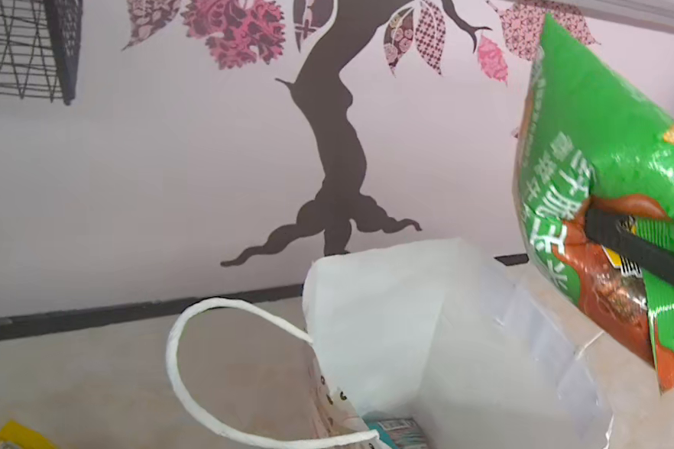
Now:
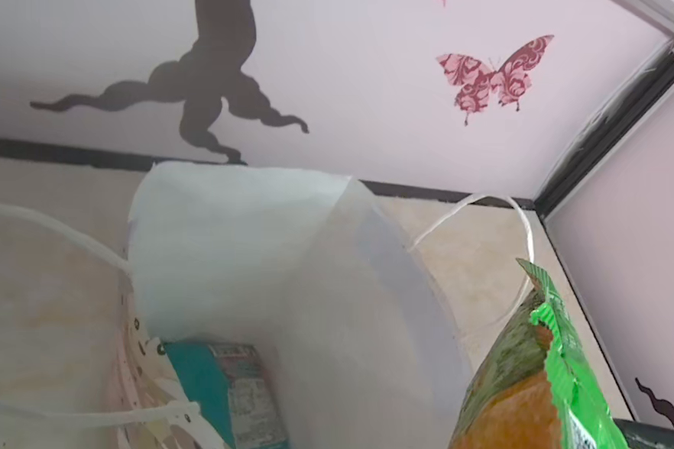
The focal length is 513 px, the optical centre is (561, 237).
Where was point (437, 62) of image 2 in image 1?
[512, 136]
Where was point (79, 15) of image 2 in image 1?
[242, 185]
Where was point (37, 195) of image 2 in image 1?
[236, 331]
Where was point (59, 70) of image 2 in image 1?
[236, 232]
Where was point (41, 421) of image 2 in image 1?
out of view
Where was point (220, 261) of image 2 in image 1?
[373, 340]
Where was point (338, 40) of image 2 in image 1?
[428, 143]
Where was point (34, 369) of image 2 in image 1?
out of view
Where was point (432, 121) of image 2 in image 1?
hidden
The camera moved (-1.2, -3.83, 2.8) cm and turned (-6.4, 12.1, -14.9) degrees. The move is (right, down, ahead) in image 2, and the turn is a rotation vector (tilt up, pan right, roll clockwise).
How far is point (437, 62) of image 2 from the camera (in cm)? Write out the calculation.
In image 1: (512, 136)
Lens distortion: small, but non-square pixels can throw off triangulation
Estimated depth ≈ 69.9 cm
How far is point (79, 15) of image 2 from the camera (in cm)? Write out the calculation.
In image 1: (242, 185)
Lens distortion: small, but non-square pixels can throw off triangulation
Estimated depth ≈ 46.6 cm
